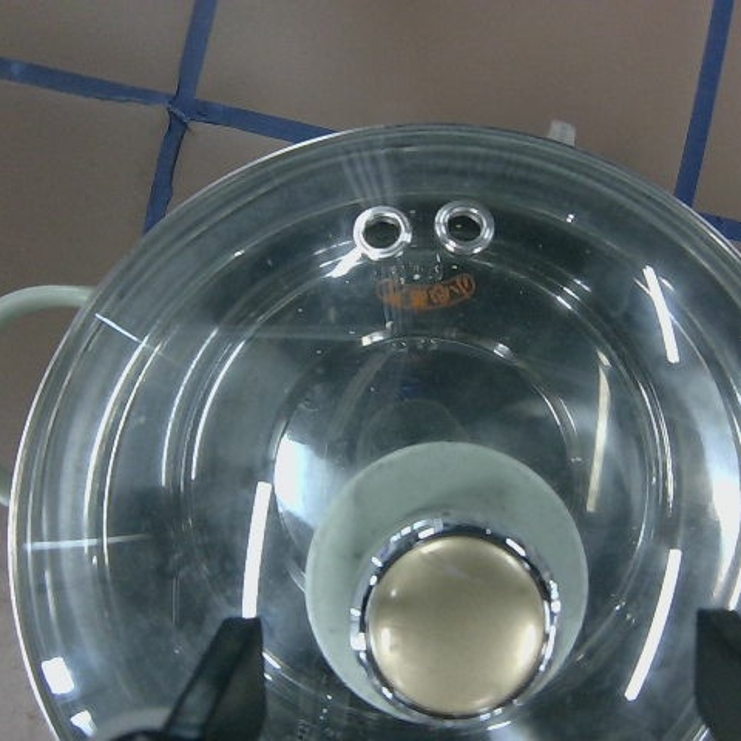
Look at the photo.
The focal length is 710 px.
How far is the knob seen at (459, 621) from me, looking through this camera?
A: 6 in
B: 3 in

A

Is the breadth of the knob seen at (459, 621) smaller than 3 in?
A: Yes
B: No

A

